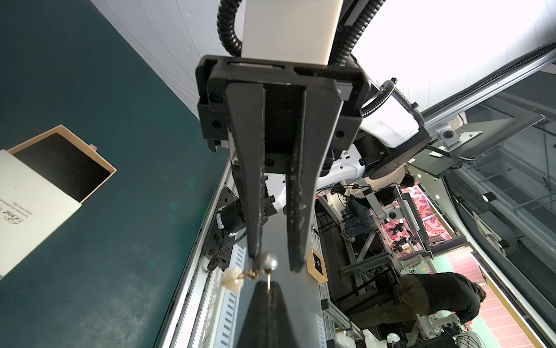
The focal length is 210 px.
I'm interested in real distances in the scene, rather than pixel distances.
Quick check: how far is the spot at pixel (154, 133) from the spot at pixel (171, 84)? 22.9 centimeters
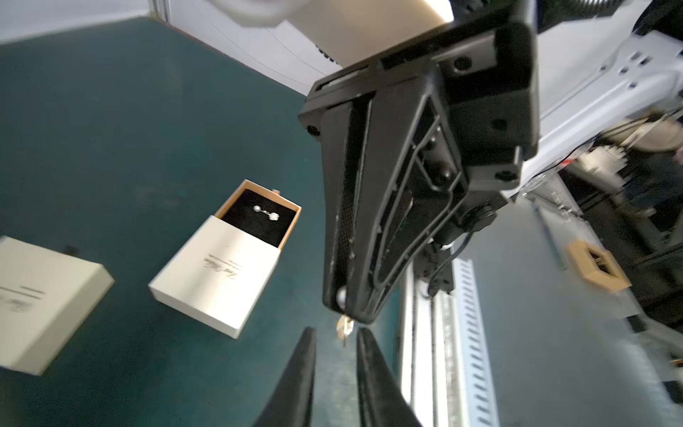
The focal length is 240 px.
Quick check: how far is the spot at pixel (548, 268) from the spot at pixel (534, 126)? 58.5 centimeters
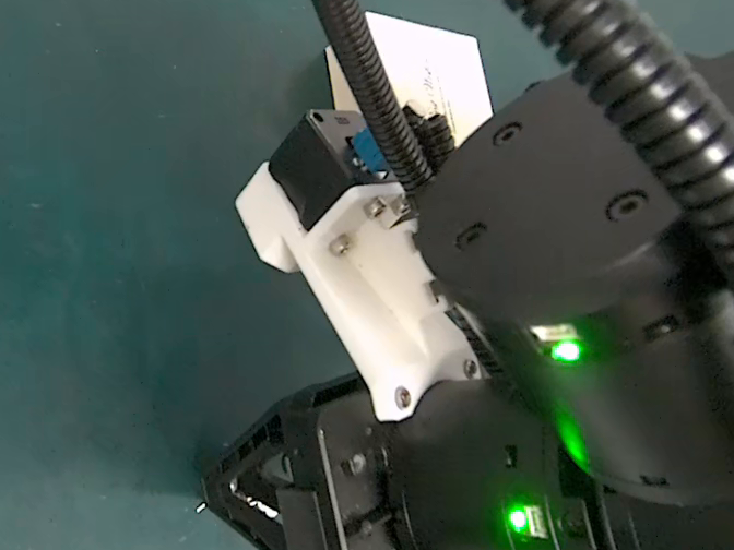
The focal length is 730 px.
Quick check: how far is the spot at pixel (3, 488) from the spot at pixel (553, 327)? 20.7 centimeters
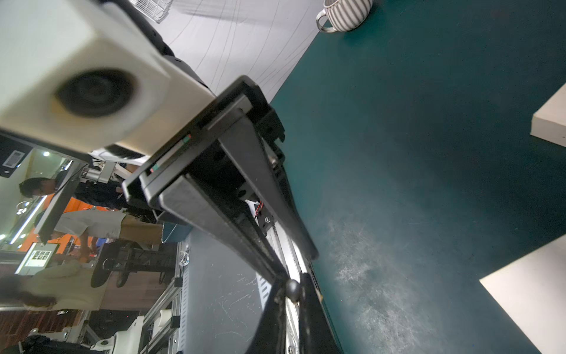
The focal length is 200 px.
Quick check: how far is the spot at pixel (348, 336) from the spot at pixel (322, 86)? 45.5 centimeters
